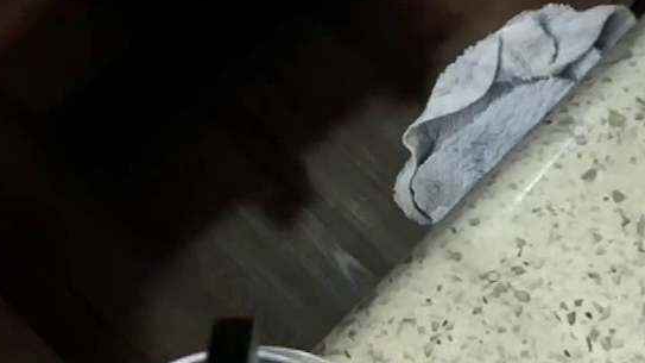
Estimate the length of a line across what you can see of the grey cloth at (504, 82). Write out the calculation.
Physical size ≈ 12.1 cm
Endpoints: (395, 190), (578, 11)
Apparent size = √((578 - 395)² + (190 - 11)²) = 256 px
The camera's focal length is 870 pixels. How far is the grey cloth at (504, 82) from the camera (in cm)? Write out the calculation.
Distance = focal length × physical size / apparent size = 870 × 12.1 / 256 = 41.1 cm
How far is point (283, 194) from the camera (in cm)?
114.0
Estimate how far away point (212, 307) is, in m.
1.10
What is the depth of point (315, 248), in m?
1.13
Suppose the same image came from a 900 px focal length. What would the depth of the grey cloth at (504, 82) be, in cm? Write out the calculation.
Distance = focal length × physical size / apparent size = 900 × 12.1 / 256 = 42.5 cm
